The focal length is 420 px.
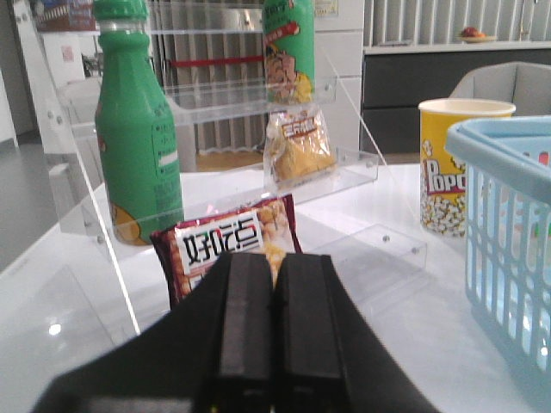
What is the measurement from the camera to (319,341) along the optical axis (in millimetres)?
78

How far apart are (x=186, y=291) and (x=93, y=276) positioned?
0.791 feet

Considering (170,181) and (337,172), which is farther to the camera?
(337,172)

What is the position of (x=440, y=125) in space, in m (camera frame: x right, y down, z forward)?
(0.213, -0.081, 0.550)

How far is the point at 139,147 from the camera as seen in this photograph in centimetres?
35.2

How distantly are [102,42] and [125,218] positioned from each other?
0.147 m

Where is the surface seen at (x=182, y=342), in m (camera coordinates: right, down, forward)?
(-0.016, 0.027, 0.074)

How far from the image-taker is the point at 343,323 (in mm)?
85

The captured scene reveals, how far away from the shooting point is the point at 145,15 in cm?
34.0

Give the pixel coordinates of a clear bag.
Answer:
[299, 154]

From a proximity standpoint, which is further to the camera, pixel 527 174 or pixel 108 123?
pixel 108 123

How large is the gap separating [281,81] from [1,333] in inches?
16.24

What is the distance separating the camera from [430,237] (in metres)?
0.604

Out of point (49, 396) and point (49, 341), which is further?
point (49, 341)

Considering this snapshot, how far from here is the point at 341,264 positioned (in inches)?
21.21

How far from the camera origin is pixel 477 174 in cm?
37.8

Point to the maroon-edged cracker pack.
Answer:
(233, 249)

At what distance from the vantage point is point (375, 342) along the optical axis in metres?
0.080

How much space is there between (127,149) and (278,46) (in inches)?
9.93
